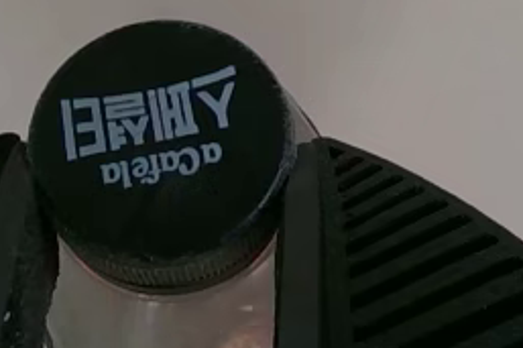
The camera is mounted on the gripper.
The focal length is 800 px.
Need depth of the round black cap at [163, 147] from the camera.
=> approx. 11.6 centimeters
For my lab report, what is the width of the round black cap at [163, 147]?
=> approx. 3.9 centimeters
